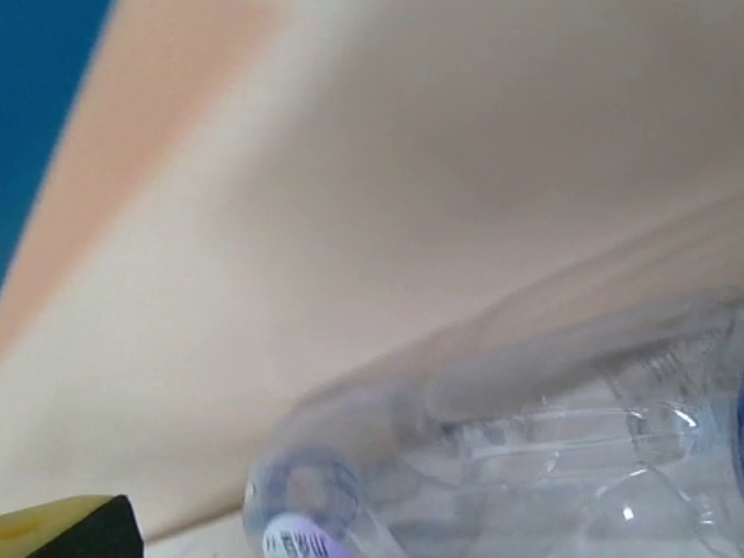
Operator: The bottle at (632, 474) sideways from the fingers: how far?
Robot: Right: 1.4 in
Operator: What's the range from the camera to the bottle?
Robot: 6.4 in
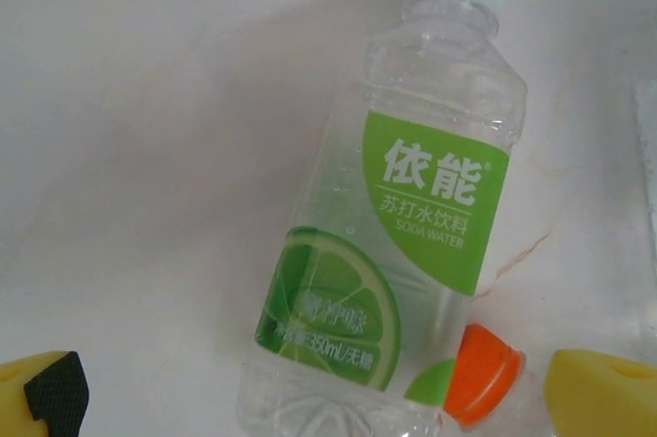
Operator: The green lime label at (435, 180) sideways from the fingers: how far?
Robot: Right: 1.3 in
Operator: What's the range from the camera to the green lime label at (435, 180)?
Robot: 4.8 in
